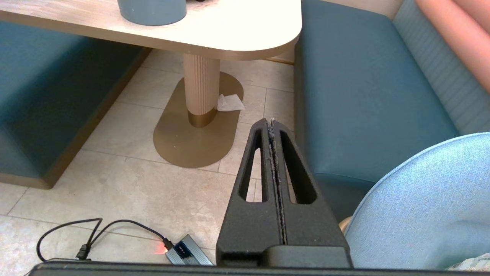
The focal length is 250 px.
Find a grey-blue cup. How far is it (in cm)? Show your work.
Pixel: (152, 12)
Endpoints: (120, 12), (186, 12)
Span in the image = 186 − 120 = 66 px
Real span ≈ 11.2 cm
Distance from the camera = focal length × real span ÷ span in the image = 250 × 11.2 ÷ 66 = 42.4 cm
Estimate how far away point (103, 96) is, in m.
1.146
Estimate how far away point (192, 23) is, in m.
0.464
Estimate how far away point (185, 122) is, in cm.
124.6
